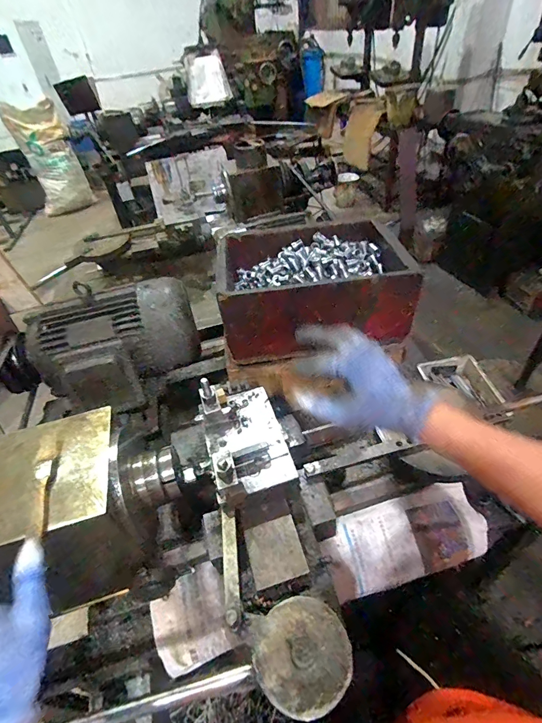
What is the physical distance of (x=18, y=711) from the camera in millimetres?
266

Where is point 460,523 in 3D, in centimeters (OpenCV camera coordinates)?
(31.2, 26.7, 60.8)

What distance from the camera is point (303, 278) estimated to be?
0.707 meters

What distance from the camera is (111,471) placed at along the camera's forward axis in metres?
0.430

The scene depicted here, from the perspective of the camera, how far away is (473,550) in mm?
590

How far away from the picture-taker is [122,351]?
669 mm

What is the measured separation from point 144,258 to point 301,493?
3.753 ft

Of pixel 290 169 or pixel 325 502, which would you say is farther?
pixel 290 169

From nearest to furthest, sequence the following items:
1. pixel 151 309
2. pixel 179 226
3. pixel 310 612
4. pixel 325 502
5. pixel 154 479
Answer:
pixel 310 612
pixel 154 479
pixel 325 502
pixel 151 309
pixel 179 226

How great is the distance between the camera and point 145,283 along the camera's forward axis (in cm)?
73.3

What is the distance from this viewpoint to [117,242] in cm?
132.2

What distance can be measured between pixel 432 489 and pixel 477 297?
2056mm

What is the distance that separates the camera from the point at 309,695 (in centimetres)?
36.3

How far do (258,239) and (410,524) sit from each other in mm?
618

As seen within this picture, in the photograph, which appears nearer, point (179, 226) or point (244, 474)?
point (244, 474)

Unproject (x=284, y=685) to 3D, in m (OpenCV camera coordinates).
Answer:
(0.013, 0.326, 0.371)

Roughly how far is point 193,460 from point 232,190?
993 mm

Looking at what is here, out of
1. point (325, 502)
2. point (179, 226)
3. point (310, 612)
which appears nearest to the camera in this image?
point (310, 612)

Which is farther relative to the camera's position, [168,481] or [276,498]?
[276,498]

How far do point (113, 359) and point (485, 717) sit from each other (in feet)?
2.242

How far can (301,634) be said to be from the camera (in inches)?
15.72

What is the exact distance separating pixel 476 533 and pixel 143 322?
684 mm

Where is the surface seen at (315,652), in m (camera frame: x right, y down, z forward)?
(0.047, 0.305, 0.387)
